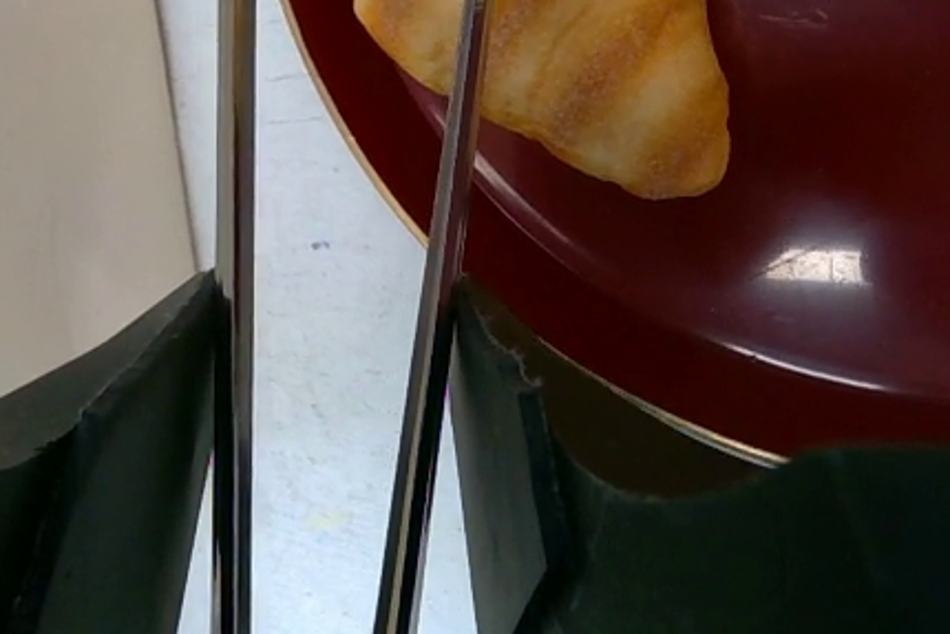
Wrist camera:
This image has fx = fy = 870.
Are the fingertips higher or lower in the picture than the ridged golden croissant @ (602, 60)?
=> lower
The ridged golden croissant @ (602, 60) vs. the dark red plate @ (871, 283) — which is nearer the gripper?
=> ridged golden croissant
